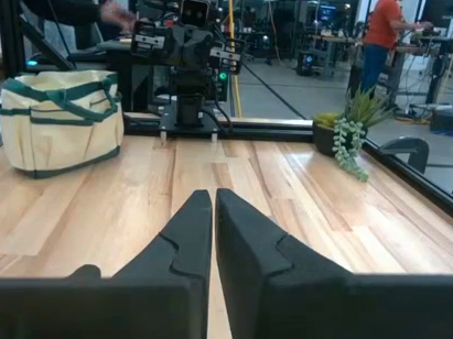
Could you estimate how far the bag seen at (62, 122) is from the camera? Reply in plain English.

The distance between the lens and the bag seen at (62, 122) is 521mm.

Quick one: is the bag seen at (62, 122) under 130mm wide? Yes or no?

No.

